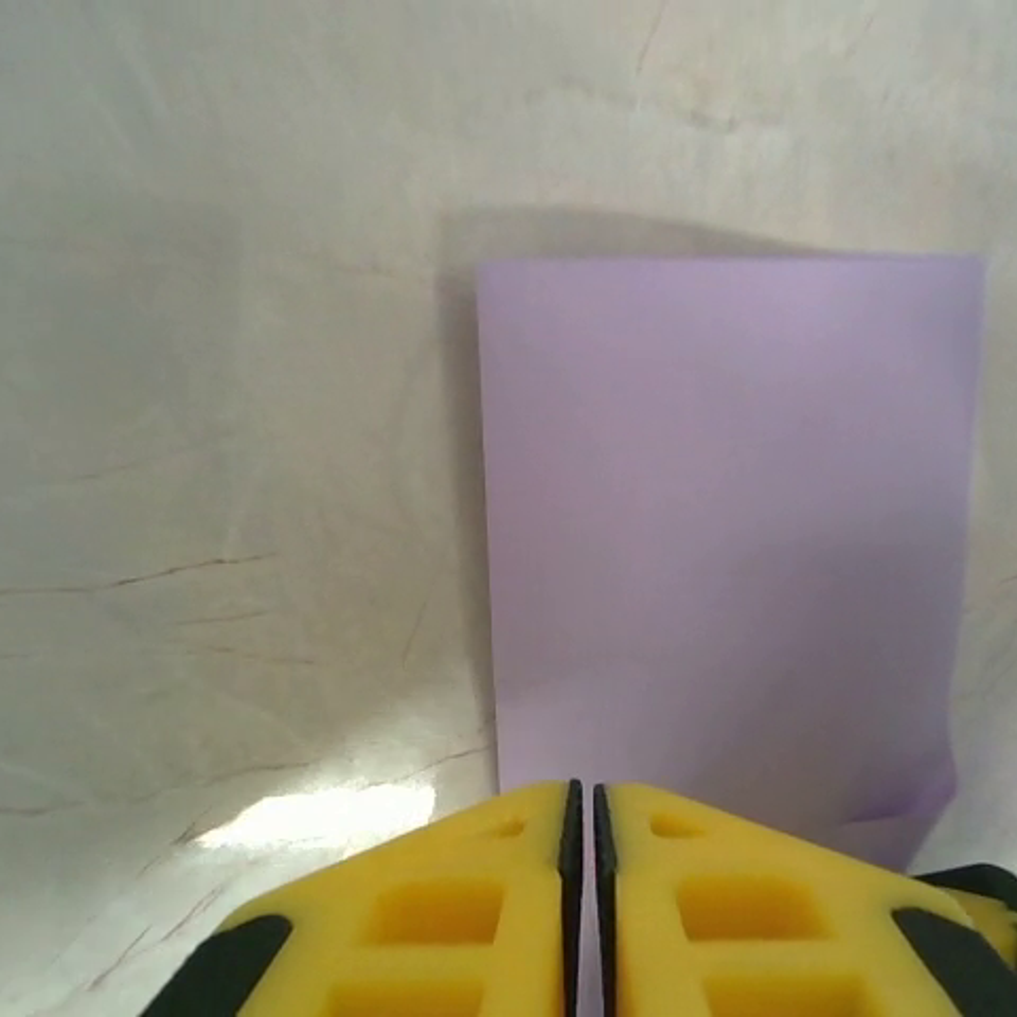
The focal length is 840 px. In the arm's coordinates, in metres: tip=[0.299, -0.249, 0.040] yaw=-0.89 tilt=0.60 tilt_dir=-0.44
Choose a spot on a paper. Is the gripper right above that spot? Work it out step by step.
Paper: pixel (732, 509)
Where the gripper would land: (492, 739)
Error right in the image ≈ 0.040 m
Error up in the image ≈ 0.028 m
Image right, in the arm's axes = (cos(yaw), sin(yaw)) = (cos(-0.89), sin(-0.89)) = (0.629, -0.777)
Image up, in the arm's axes = (-sin(yaw), cos(yaw)) = (0.777, 0.629)
Move = error right × image right + error up × image up = 0.040 × (0.629, -0.777) + 0.028 × (0.777, 0.629) = (0.047, -0.013) m
New position = tip + move = (0.299, -0.249) + (0.047, -0.013) = (0.346, -0.262) m
Length of the move = √(0.047² + (-0.013)²) = 0.049 m
Lined up (within 0.02 m)? 0.049 ≥ 0.02, so no
